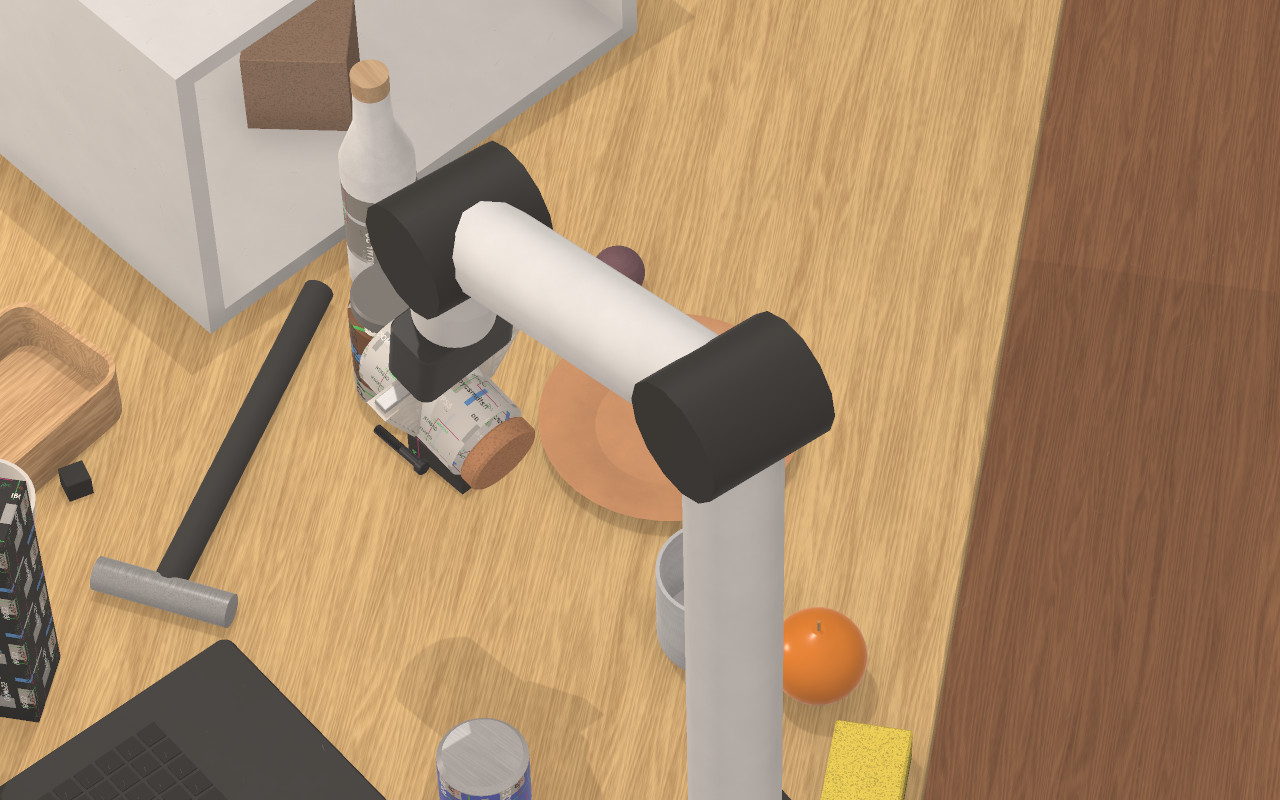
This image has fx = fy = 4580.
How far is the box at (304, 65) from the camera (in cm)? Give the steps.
Physical span ~ 9.1 cm
Opposite edges: (240, 65), (353, 65)
Apparent span = 353 - 240 = 113 px
Depth = focal length * physical span / apparent span = 4580 * 9.1 / 113 = 368.8 cm
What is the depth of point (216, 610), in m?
3.435
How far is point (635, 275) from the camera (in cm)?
362.0
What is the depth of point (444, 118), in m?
3.748
